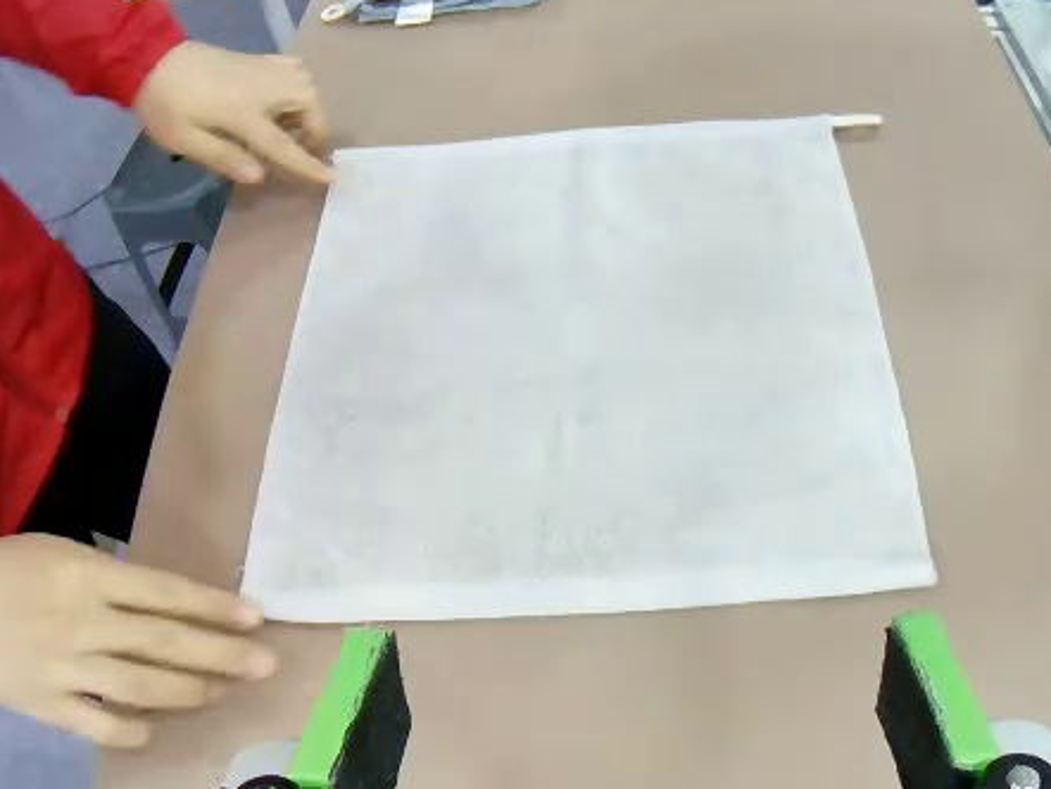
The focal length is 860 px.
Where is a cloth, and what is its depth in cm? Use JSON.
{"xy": [588, 374], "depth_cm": 47.4}
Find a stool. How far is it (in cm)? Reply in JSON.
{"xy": [165, 200], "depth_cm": 122.3}
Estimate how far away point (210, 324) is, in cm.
51.1
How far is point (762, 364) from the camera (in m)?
0.472
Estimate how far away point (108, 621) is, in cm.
33.8
